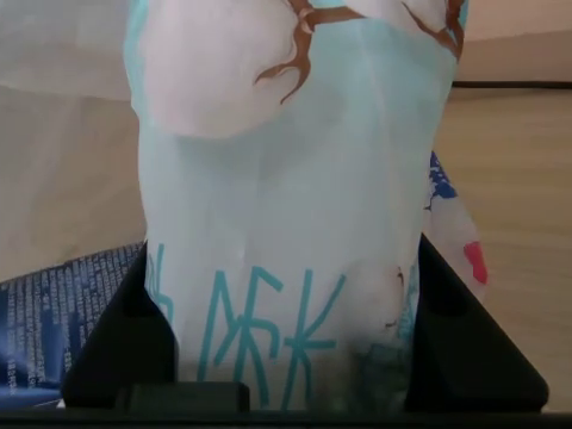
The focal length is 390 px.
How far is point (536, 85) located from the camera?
302 mm

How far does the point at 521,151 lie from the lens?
24.8cm

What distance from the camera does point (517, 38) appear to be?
371mm

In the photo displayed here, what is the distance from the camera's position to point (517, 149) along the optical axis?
0.250 meters

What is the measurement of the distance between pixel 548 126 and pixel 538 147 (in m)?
0.025

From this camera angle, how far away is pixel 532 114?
275 mm

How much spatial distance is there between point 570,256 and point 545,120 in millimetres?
121

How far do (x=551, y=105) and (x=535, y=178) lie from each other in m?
0.085

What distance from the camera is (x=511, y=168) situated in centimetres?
23.8

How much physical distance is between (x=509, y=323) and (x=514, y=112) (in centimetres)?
17.4

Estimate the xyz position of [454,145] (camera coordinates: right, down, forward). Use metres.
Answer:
(0.110, -0.045, 0.264)

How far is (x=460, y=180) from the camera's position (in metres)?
0.239

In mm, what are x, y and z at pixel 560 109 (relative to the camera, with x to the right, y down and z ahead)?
(183, -71, 275)

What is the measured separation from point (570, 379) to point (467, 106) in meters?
0.207

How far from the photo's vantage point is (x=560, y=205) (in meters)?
0.210

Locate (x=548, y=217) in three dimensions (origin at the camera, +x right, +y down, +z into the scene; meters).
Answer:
(0.131, 0.002, 0.206)

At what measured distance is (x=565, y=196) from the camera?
21.5 centimetres
